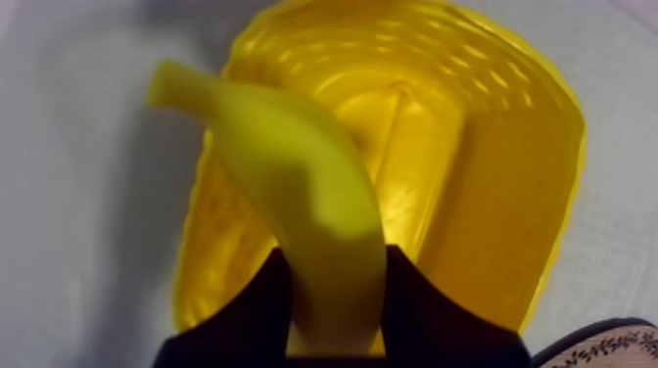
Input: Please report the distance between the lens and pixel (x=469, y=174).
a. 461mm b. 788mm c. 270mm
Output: c
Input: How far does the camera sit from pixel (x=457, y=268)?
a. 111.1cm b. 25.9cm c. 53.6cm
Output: b
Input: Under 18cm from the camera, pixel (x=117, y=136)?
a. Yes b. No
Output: b
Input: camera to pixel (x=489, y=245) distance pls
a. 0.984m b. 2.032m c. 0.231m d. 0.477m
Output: c
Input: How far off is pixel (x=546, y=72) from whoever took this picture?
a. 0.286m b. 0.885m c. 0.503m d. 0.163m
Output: d
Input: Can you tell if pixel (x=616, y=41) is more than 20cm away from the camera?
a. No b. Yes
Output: b
